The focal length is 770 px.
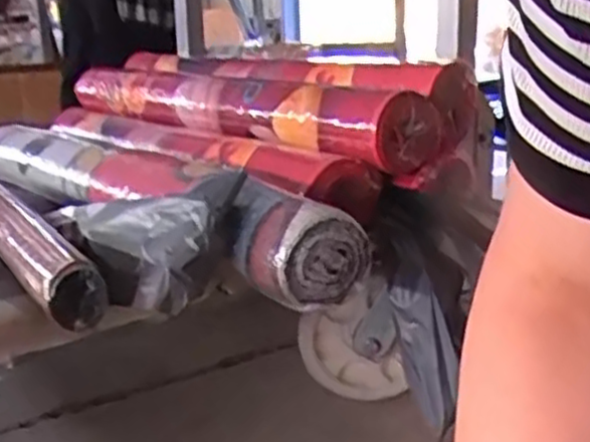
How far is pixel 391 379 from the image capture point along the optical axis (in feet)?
3.52

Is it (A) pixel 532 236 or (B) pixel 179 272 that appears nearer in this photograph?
(A) pixel 532 236

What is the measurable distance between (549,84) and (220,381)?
0.90 meters

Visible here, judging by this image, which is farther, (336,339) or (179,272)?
(336,339)

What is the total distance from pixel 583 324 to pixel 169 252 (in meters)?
0.38

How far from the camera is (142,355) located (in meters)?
1.16

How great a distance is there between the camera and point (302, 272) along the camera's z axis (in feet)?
2.13

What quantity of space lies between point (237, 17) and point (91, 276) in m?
2.39

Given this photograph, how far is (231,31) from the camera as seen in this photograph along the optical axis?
2845mm

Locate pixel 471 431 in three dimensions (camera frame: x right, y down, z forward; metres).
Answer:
(0.083, 0.098, 0.359)

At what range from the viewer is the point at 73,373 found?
1.13 meters

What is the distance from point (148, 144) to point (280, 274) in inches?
18.08

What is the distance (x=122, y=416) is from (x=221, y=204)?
0.50 metres

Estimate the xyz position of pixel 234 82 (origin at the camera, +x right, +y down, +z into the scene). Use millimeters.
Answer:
(-78, -180, 1008)

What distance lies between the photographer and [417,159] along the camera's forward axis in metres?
0.83

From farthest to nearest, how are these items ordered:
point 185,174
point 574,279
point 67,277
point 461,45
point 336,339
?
point 336,339 > point 461,45 > point 185,174 > point 67,277 > point 574,279

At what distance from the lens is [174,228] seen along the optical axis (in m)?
0.66

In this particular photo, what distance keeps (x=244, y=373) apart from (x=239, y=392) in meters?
0.05

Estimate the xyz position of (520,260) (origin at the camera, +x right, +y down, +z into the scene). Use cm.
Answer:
(10.3, 1.8, 35.2)

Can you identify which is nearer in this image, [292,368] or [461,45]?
[461,45]

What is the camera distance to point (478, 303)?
376 millimetres

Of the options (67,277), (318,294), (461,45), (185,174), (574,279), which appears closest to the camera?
(574,279)

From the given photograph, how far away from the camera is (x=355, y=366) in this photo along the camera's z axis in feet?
3.47
